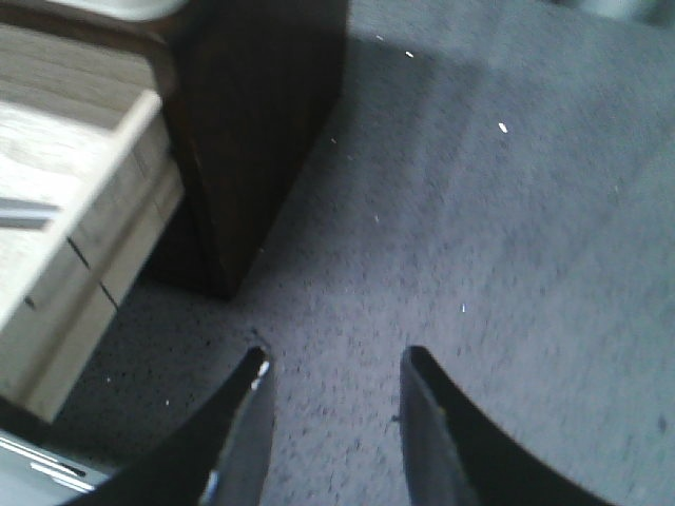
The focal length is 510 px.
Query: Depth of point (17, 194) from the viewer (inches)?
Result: 10.3 in
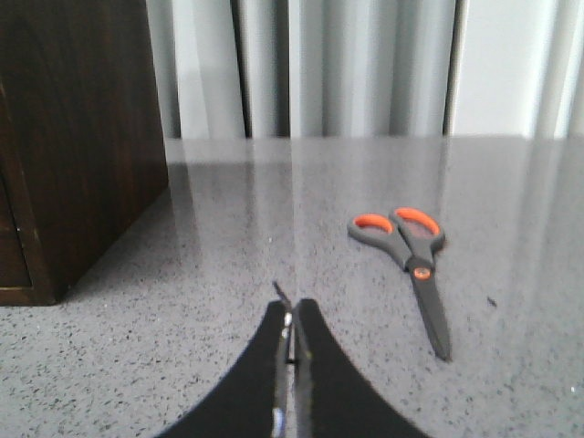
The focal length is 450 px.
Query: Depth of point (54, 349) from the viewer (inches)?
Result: 10.3 in
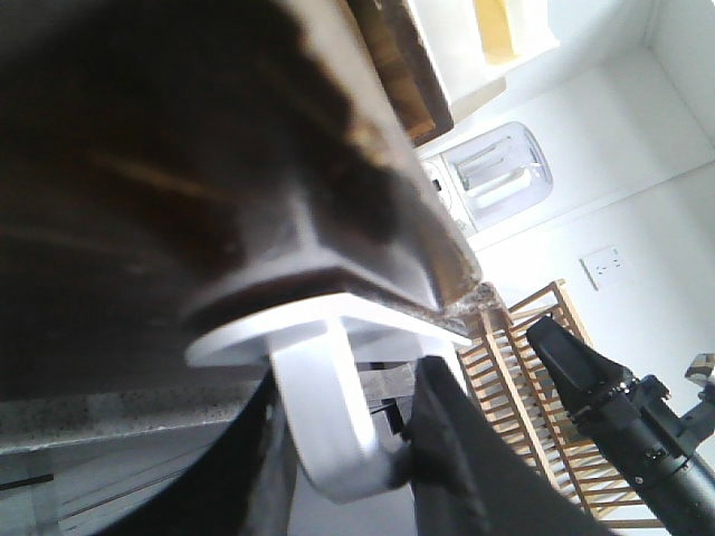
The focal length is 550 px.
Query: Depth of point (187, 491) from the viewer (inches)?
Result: 2.7 in
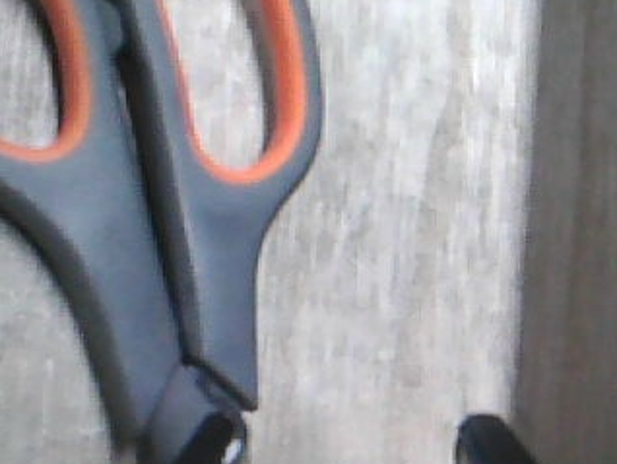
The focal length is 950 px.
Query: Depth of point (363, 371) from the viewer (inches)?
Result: 7.2 in
